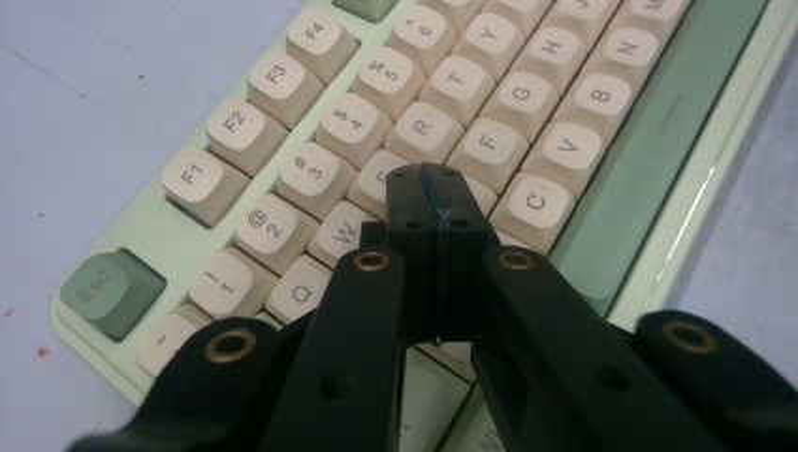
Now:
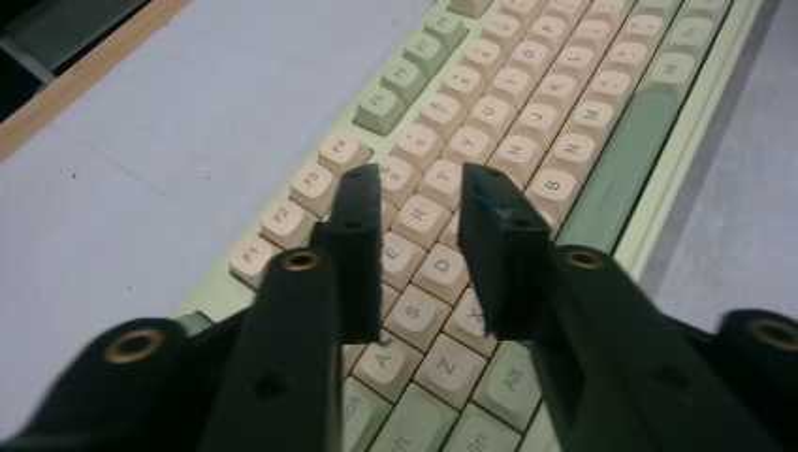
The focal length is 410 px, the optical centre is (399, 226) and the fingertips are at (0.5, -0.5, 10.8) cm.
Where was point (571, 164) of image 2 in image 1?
[625, 69]
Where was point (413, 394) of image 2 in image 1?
[411, 362]
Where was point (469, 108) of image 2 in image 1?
out of view
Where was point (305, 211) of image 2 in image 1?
[268, 119]
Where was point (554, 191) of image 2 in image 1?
[602, 103]
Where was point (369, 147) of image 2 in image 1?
[355, 37]
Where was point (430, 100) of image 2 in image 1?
out of view
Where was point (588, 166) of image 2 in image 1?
[645, 73]
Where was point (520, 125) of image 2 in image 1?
[558, 13]
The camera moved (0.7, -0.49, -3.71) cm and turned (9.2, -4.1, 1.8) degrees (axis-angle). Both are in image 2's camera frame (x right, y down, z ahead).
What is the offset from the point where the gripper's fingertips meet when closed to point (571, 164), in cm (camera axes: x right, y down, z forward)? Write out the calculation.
Match in image 1: (625, 69)
Lens distortion: small
Without the rotation = (625, 69) rotated by (-9.2, 4.1, -1.8) degrees = (648, 129)
Parallax in x = 648 − 571 = 77 px
Pixels from centre = 648 − 399 = 249 px
Depth = (focal length × move right − pixels from centre × move ahead) ÷ parallax = (410 × 0.7 − 249 × (-3.71)) ÷ 77 = (287 − (-923.79)) ÷ 77 = 1210.79 ÷ 77 = 15.7 cm
Right of the camera = (x − centre x) × depth ÷ focal length = (571 − 399) × 15.7 ÷ 410 = 6.6 cm
Down from the camera = (y − centre y) × depth ÷ focal length = (164 − 226) × 15.7 ÷ 410 = -2.4 cm
From the fingertips = (right, down, depth) − fingertips = (6.6, -2.4, 15.7) − (0.5, -0.5, 10.8) = (6.1, -1.9, 4.9) cm
Between the fingers? no
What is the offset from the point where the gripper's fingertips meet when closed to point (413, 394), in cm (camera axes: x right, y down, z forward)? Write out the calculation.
Match in image 1: (411, 362)
Lens distortion: small
Without the rotation = (411, 362) rotated by (-9.2, 4.1, -1.8) degrees = (448, 440)
Parallax in y = 440 − 394 = 46 px
Pixels from centre = 440 − 226 = 214 px
Depth = (focal length × move down − pixels from centre × move ahead) ÷ parallax = (410 × (-0.49) − 214 × (-3.71)) ÷ 46 = (-200.9 − (-793.94)) ÷ 46 = 593.04 ÷ 46 = 12.9 cm
Right of the camera = (x − centre x) × depth ÷ focal length = (413 − 399) × 12.9 ÷ 410 = 0.4 cm
Down from the camera = (y − centre y) × depth ÷ focal length = (394 − 226) × 12.9 ÷ 410 = 5.3 cm
From the fingertips = (right, down, depth) − fingertips = (0.4, 5.3, 12.9) − (0.5, -0.5, 10.8) = (-0.1, 5.8, 2.1) cm
Between the fingers? no
